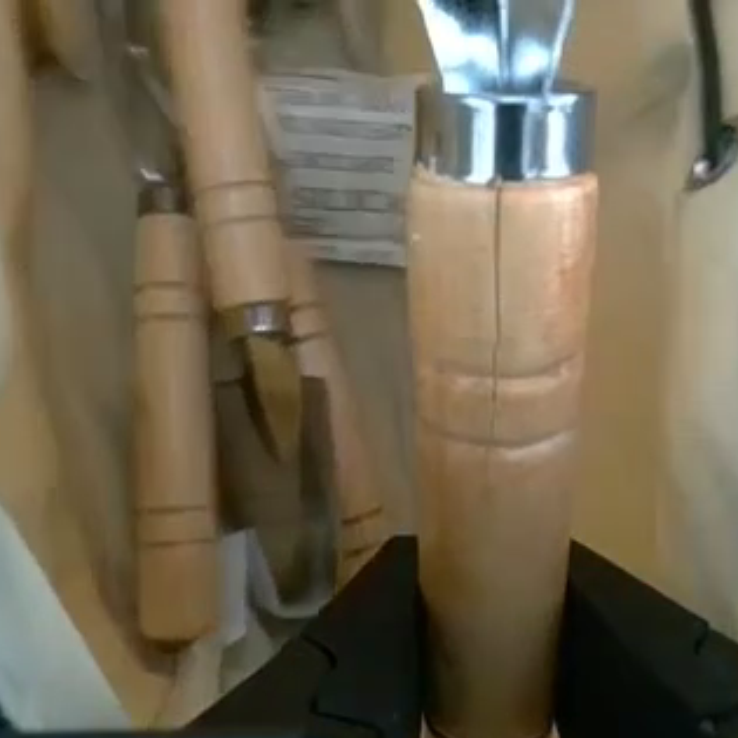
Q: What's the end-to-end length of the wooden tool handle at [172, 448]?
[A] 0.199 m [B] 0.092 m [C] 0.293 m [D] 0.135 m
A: [B] 0.092 m
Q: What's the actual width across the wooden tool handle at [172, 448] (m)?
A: 0.016 m.
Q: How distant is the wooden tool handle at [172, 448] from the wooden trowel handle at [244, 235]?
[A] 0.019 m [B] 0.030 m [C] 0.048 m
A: [C] 0.048 m
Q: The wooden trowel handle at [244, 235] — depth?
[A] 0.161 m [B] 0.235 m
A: [A] 0.161 m
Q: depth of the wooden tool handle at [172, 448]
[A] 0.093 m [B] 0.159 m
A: [B] 0.159 m
